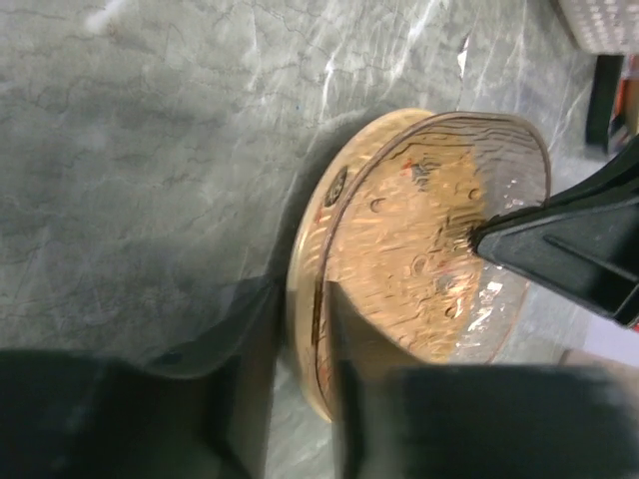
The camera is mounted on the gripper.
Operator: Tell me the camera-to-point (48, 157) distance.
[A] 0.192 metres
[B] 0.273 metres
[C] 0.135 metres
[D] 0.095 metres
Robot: D
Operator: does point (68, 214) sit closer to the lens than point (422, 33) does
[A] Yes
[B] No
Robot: A
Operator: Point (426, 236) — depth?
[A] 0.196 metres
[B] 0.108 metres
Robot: A
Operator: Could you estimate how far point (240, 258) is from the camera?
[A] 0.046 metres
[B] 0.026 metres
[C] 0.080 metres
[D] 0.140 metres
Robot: D
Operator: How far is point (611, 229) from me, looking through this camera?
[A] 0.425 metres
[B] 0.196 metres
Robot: B
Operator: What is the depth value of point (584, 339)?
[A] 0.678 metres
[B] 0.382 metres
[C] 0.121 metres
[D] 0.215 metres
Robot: A
